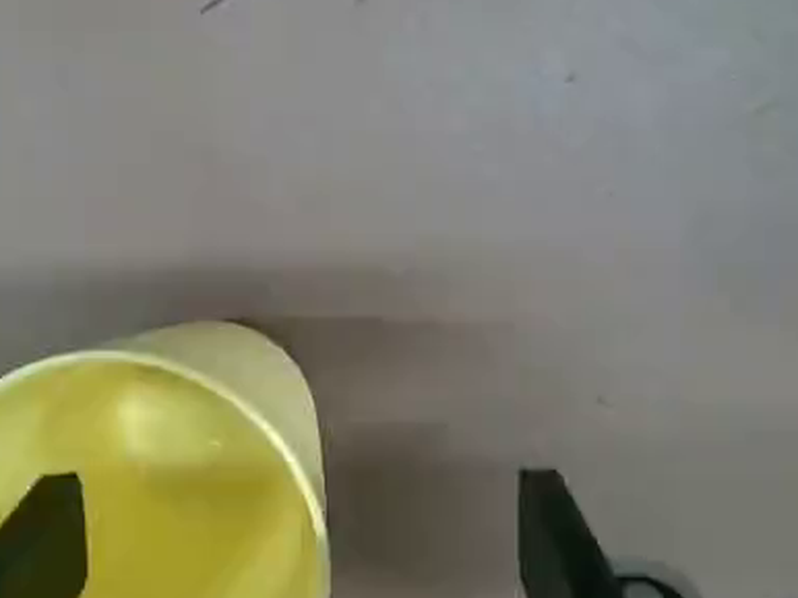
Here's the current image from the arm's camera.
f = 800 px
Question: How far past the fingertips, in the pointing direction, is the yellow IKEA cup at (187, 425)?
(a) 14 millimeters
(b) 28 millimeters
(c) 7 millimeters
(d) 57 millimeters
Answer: d

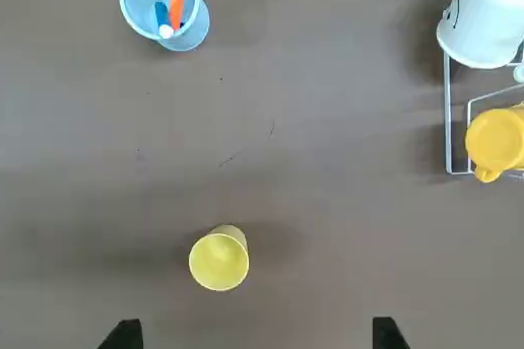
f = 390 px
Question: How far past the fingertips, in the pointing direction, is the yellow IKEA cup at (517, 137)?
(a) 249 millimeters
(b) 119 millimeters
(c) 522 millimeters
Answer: a

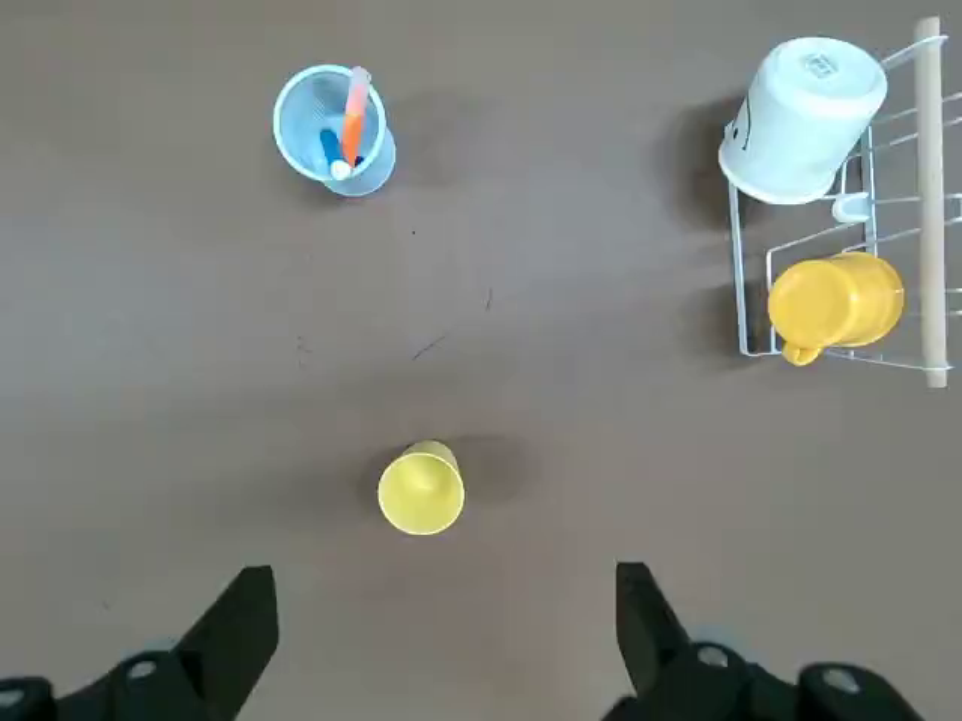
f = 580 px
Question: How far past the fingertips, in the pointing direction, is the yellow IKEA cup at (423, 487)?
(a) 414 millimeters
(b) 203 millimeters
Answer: a

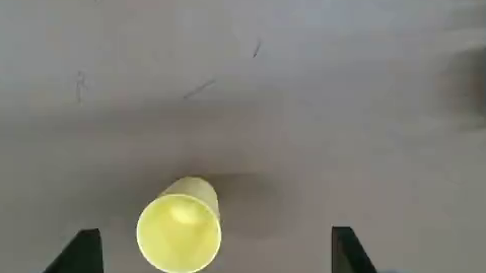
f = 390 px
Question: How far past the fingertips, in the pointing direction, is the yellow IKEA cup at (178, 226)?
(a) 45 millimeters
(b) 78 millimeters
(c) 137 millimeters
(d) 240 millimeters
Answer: d

